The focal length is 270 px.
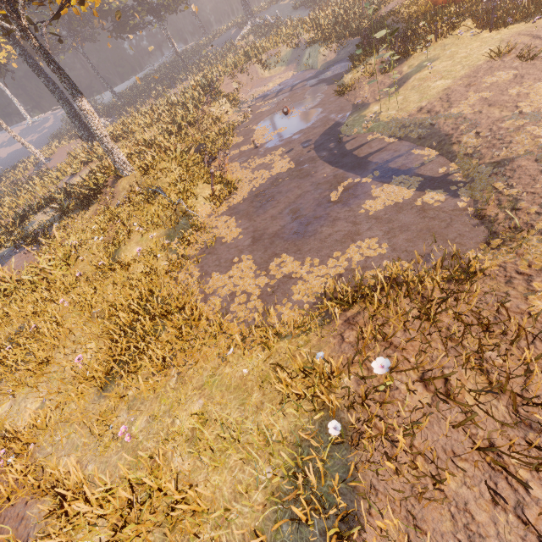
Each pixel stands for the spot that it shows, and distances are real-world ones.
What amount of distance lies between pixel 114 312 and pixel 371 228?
22.9 ft

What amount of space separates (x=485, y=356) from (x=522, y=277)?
1732mm

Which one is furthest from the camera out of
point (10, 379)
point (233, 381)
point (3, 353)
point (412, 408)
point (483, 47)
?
point (483, 47)

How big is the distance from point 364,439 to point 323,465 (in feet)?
1.89

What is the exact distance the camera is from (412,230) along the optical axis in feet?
19.6

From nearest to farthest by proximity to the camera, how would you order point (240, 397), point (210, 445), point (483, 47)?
point (210, 445) → point (240, 397) → point (483, 47)

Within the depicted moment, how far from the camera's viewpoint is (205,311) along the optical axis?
22.1 ft

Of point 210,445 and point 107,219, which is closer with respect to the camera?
point 210,445

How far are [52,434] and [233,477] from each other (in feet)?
15.5

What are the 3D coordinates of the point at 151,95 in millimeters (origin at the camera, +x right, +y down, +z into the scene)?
(-20479, -30031, 46312)

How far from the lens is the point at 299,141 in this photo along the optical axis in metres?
12.2

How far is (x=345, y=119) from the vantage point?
1189 centimetres

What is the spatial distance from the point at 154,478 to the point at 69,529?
4.43ft

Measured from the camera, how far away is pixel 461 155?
22.5 ft

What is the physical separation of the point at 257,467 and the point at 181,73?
5569cm

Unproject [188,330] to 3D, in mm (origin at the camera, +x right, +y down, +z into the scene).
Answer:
(-1889, 1366, 6199)

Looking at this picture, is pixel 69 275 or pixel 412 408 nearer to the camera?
pixel 412 408

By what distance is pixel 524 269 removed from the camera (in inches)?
171

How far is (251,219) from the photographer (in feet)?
29.6

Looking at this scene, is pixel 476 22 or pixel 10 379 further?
pixel 476 22

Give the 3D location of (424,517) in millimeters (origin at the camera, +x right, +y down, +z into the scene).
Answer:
(1488, 2389, 2623)

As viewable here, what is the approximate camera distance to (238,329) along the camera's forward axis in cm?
589

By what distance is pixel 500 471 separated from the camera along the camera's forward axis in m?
2.74
